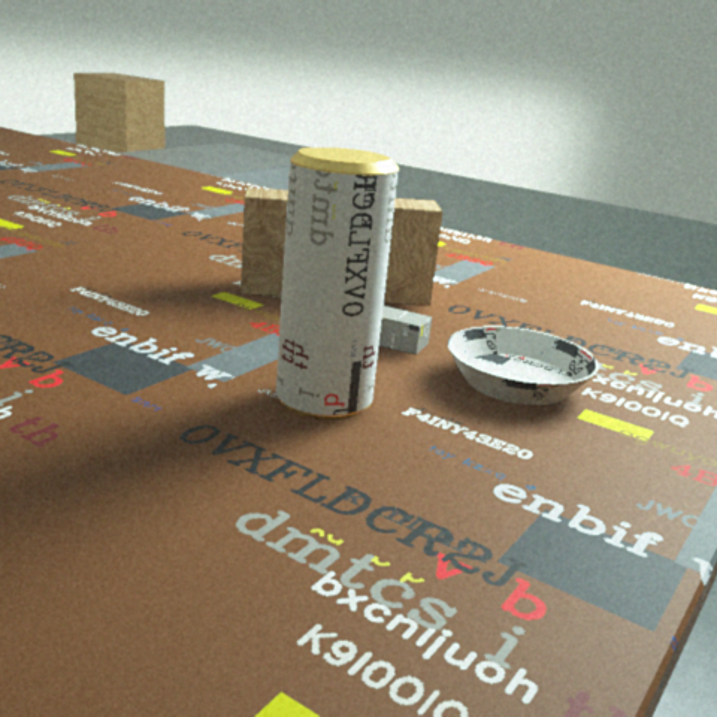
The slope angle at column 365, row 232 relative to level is 90 degrees.
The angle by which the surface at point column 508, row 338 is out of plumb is 33 degrees.
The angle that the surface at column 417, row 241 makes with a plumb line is 0 degrees.
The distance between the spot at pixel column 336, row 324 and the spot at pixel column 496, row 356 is 156mm.
